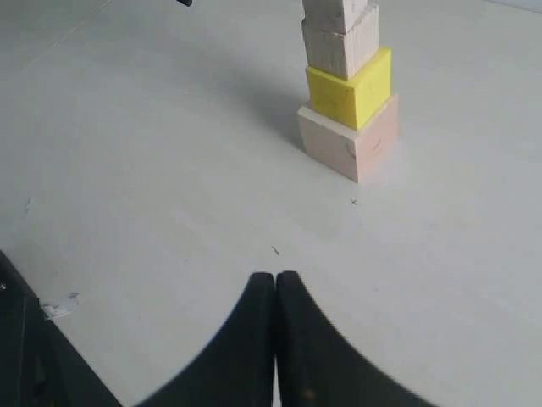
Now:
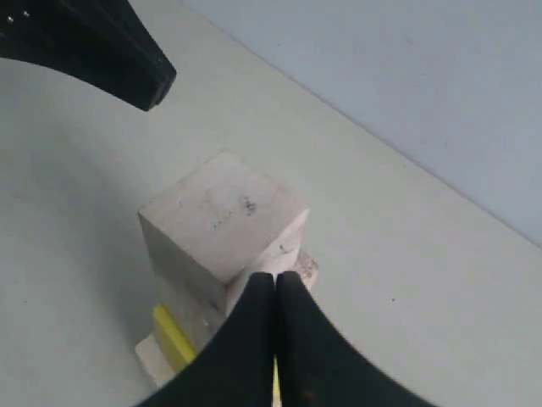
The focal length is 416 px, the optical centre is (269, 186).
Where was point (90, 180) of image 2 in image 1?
[225, 73]
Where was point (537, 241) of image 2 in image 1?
out of view
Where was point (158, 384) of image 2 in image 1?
[315, 124]
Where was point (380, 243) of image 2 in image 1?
[430, 51]
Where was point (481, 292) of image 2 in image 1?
[508, 57]
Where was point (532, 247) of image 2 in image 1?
out of view
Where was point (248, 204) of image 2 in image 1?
out of view
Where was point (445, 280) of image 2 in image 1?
[481, 58]
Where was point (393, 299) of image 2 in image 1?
[445, 79]
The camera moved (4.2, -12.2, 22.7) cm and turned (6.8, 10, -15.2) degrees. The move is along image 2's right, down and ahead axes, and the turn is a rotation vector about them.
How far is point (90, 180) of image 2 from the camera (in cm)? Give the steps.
In image 1: (225, 73)
Lens distortion: small
Corrected for the turn = (225, 73) rotated by (-6.8, -10, 15.2) degrees = (178, 105)
Disparity in x = 178 - 90 = 88 px
Pixels from centre = 178 - 269 = -91 px
Depth = (focal length * move right - pixels from centre * move ahead) / disparity = (416 * 4.2 - (-91) * 22.7) / 88 = (1747.2 - (-2065.7)) / 88 = 3812.9 / 88 = 43.3 cm
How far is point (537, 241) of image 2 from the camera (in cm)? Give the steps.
In image 1: out of view, so can't triangulate
Depth by eye: about 42.8 cm
